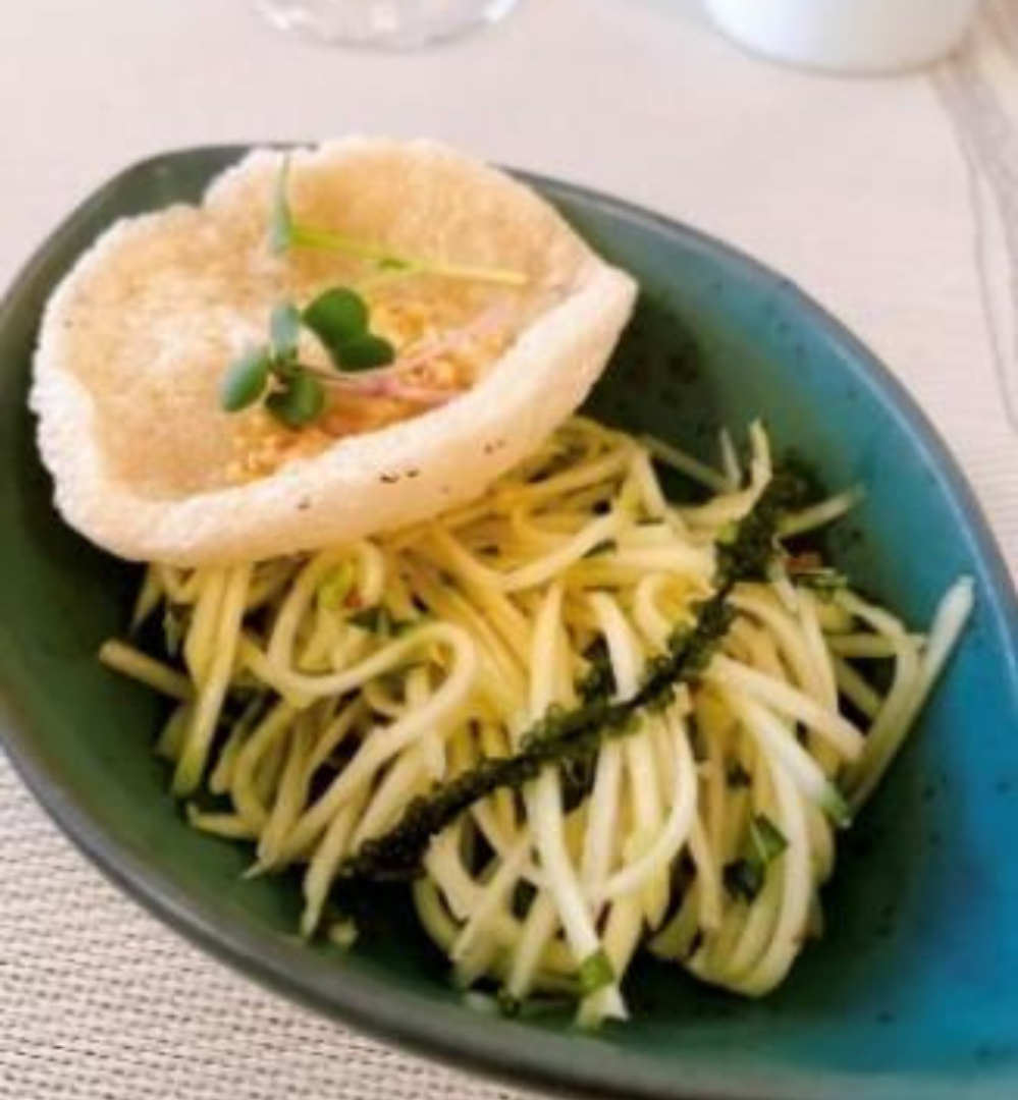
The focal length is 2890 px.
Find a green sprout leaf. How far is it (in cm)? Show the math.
Position in the image: (280, 214)
Edges: (278, 256), (284, 156)
Span in pixels = sqrt((284 - 278)^2 + (256 - 156)^2) = 100 px
True span ≈ 1.5 cm
Distance from the camera = focal length * true span / span in pixels = 2890 * 1.5 / 100 = 43.4 cm
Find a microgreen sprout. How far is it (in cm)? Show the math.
Position in the image: (363, 251)
Edges: (271, 216), (524, 284)
Span in pixels = sqrt((524 - 271)^2 + (284 - 216)^2) = 262 px
True span ≈ 4.0 cm
Distance from the camera = focal length * true span / span in pixels = 2890 * 4.0 / 262 = 44.1 cm
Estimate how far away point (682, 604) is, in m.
0.412
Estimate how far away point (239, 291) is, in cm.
44.5
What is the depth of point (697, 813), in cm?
39.5
